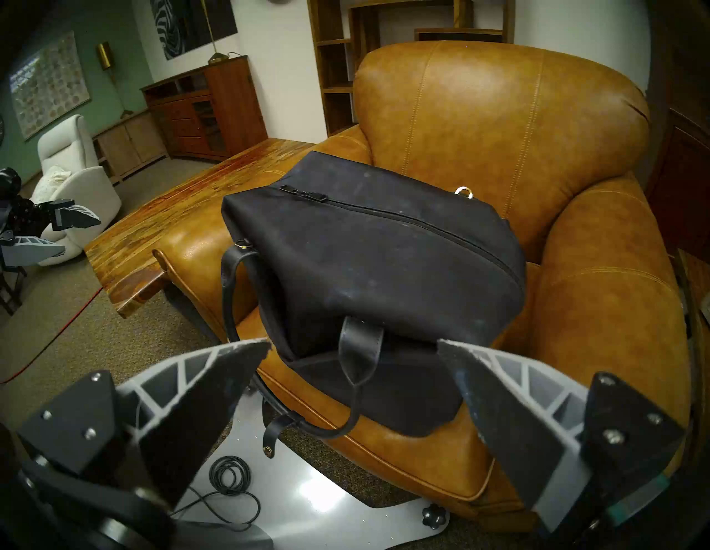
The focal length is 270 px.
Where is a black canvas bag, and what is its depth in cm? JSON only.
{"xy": [370, 264], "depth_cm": 25.6}
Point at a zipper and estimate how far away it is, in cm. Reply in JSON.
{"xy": [319, 197], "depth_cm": 35.2}
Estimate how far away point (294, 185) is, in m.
0.402
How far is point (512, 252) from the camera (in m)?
0.280
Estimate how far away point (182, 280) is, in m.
0.501
